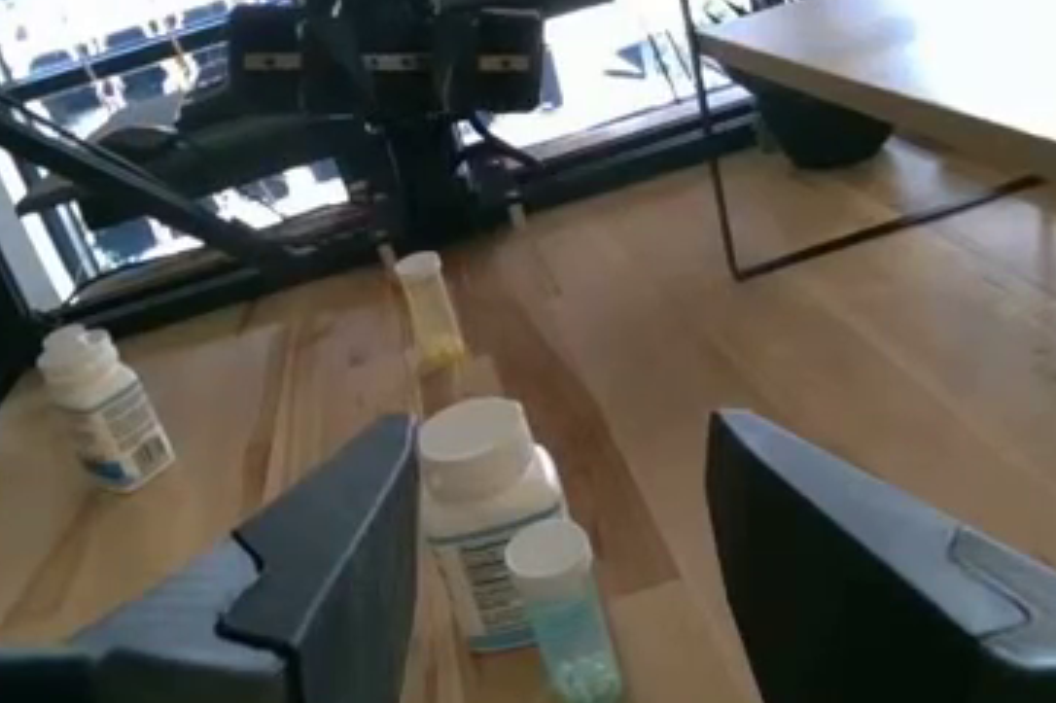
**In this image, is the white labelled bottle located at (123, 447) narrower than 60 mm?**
Yep

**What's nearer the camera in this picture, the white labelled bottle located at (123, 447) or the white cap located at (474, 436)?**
The white cap

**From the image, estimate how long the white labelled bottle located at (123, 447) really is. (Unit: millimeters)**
94 mm

